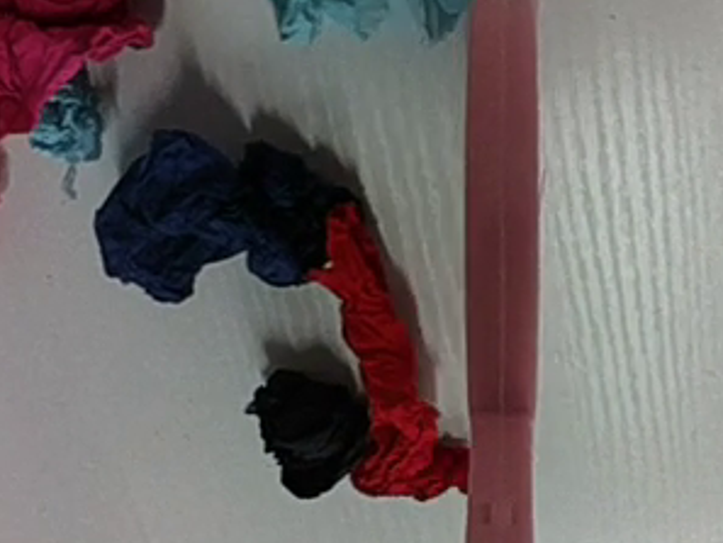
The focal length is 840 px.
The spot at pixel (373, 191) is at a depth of 22.9 cm.
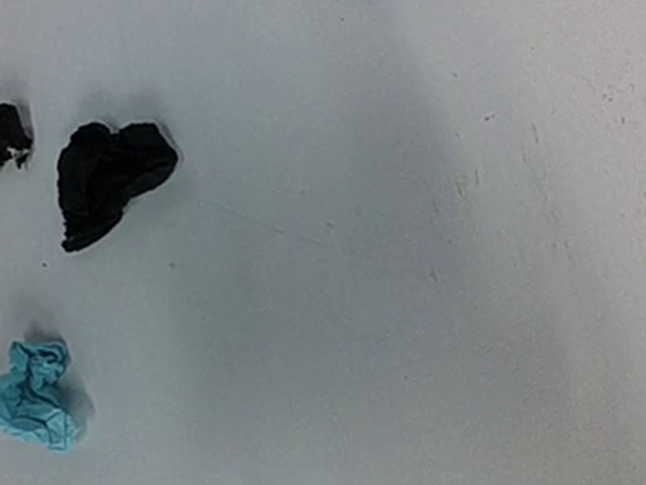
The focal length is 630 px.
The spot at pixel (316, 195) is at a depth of 26.3 cm.
